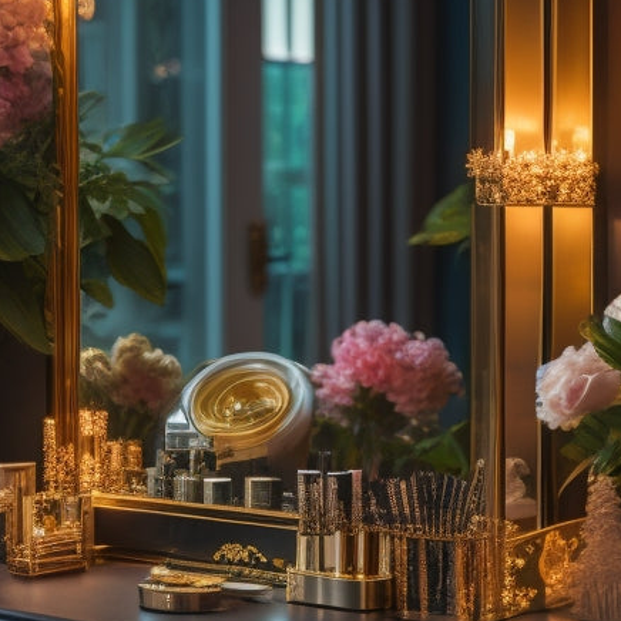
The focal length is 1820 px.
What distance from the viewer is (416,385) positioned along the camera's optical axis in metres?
2.37

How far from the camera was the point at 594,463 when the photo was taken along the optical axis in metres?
2.16

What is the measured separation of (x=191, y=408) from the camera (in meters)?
2.58

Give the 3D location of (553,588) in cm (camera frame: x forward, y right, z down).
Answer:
(230, 31, 35)

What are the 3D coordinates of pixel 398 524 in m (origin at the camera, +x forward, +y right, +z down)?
(2.28, 0.11, 0.27)

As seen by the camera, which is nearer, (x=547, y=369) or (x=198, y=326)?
(x=547, y=369)

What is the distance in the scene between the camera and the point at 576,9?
2.37 m

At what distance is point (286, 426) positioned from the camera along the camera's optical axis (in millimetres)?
2471

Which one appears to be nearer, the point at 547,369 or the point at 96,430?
the point at 547,369

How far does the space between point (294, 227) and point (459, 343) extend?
303mm

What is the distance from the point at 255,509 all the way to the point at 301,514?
178mm

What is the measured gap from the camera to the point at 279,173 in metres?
2.49

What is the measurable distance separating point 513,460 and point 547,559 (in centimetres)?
13

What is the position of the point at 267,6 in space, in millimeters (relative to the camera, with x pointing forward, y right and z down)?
(2474, -59, -414)

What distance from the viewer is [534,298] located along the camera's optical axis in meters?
2.33

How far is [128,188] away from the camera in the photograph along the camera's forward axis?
268 centimetres

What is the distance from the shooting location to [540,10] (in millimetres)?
2323

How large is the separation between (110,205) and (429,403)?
622 mm

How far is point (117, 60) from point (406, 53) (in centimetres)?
50

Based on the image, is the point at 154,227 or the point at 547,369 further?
the point at 154,227

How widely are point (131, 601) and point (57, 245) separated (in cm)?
62
